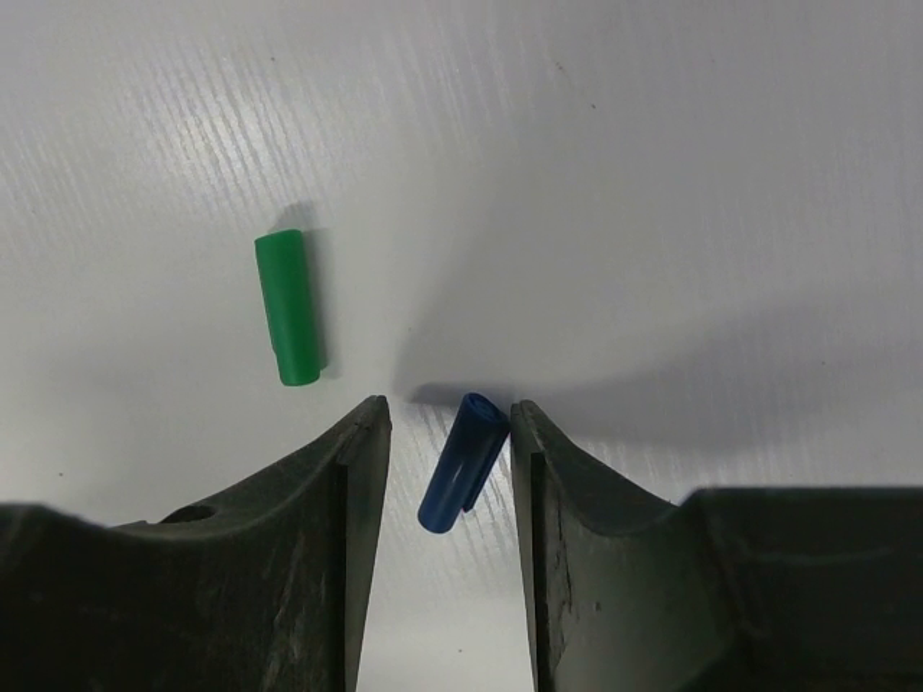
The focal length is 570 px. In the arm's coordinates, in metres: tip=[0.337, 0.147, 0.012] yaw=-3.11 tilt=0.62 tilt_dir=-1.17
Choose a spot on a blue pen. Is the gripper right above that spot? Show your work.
Blue pen: pixel (479, 431)
Where the gripper would land: (460, 405)
Error right in the picture ~ 0.006 m
Error up in the picture ~ -0.005 m
Picture right, in the arm's axes = (cos(yaw), sin(yaw)) = (cos(-3.11), sin(-3.11)) = (-1.000, -0.032)
Picture up, in the arm's axes = (-sin(yaw), cos(yaw)) = (0.032, -1.000)
Move = error right * picture right + error up * picture up = 0.006 * (-1.000, -0.032) + (-0.005) * (0.032, -1.000) = (-0.006, 0.005) m
Target = tip + move = (0.337, 0.147) + (-0.006, 0.005) = (0.331, 0.152) m
Distance to move = sqrt((-0.006)**2 + 0.005**2) = 0.008 m
Lined up (within 0.02 m)? 0.008 < 0.02, so yes
